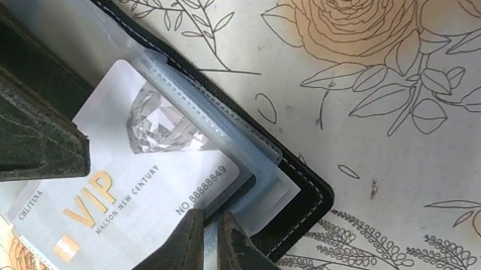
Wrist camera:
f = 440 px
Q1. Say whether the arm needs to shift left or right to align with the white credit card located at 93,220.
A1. The answer is left.

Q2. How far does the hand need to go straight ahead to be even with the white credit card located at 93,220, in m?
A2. 0.009 m or so.

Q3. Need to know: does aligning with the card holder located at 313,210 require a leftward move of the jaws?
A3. Nope

